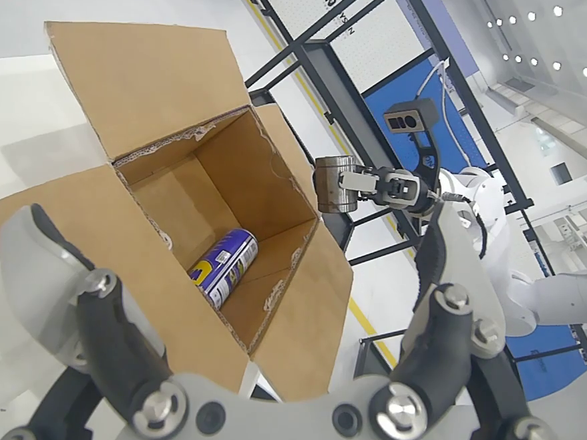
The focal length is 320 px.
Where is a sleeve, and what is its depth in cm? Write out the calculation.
Position in the image: (334, 183)
Endpoints: (338, 155), (338, 213)
Size in pixels = 213 - 155 = 58 px
Physical size: about 8.4 cm
Distance = focal length * physical size / size in pixels = 320 * 8.4 / 58 = 46.3 cm
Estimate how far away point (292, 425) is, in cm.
5.7
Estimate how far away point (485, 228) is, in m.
0.45
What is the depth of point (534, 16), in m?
4.81
